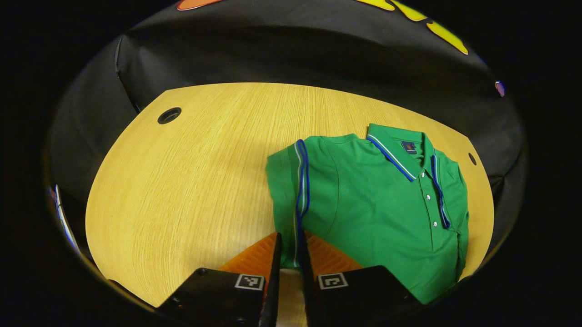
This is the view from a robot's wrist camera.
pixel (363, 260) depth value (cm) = 10.5
